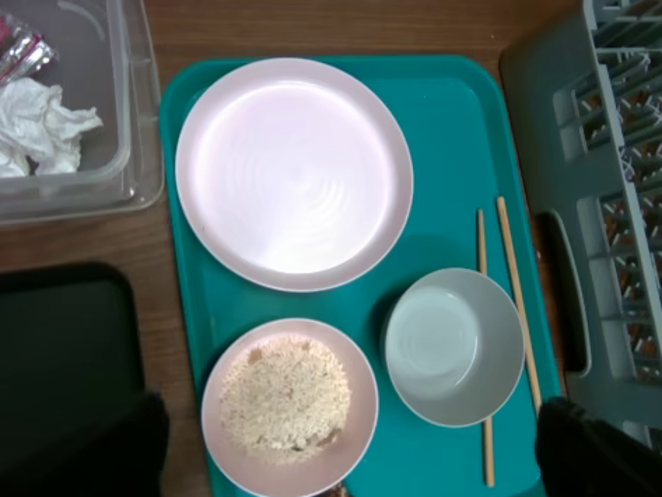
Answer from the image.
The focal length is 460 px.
Along the approach axis only, how far from the fingertips to the white napkin located at (24,126)? (in inches)
Answer: approx. 8.2 inches
Approach-axis distance from fingertips to the plate located at (294,179), please. (in inches)
Answer: approx. 11.3 inches
how much sideways and how much vertical for the gripper to target the white napkin located at (24,126)
(in inches)
Answer: 7.9 inches to the left, 0.8 inches up
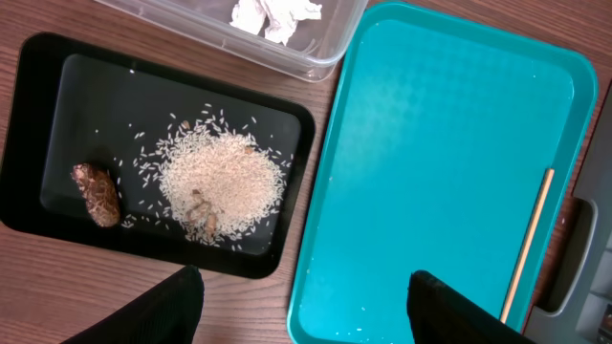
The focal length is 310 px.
Along the approach axis only, how far from the fingertips to the black tray located at (90,91)? (in inches)
Answer: approx. 9.7 inches
Approach-axis distance from fingertips to the chopstick located at (549,175), please. (in inches)
Answer: approx. 10.8 inches
how much sideways and how much vertical for the gripper to target the black tray located at (90,91)
(in inches)
Answer: 8.7 inches to the left, 0.4 inches up
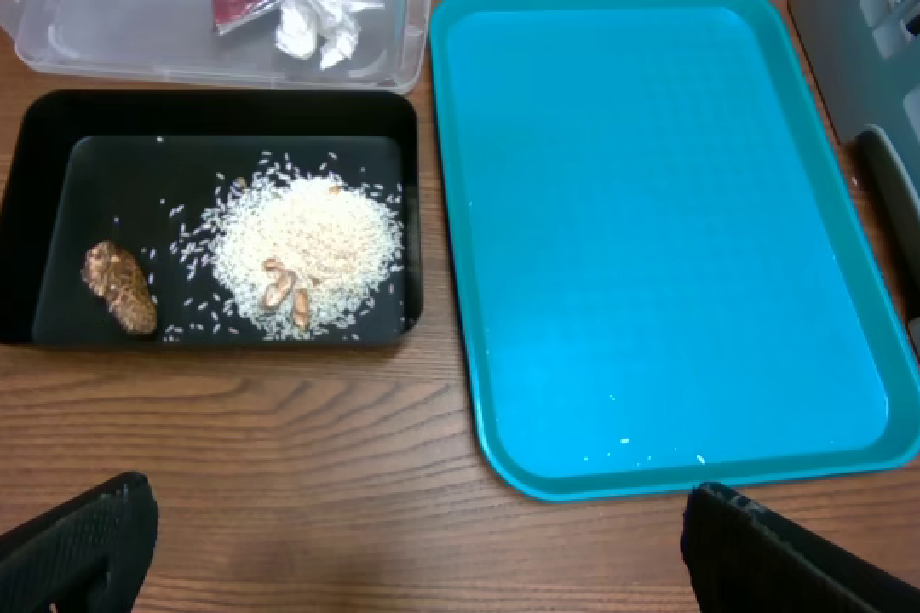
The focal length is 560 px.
Along the approach axis only, how far from the fingertips to the black tray located at (120,150)? (in inches)
Answer: approx. 13.7 inches
Approach-axis distance from fingertips to the teal tray located at (690,356), please. (in inches)
Answer: approx. 10.2 inches
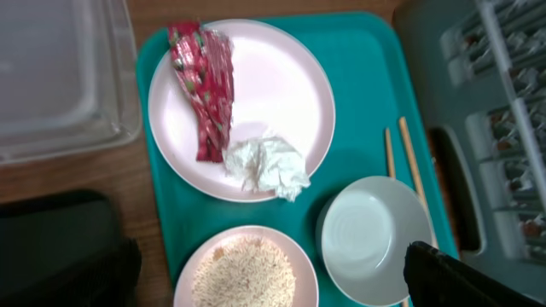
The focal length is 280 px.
Along the approach axis only, how far from the fingertips to the white napkin located at (264,162)? (in inches)
Answer: approx. 6.0 inches
Approach-axis distance from fingertips to the crinkled red wrapper located at (200,45), please. (in inches)
Answer: approx. 8.1 inches
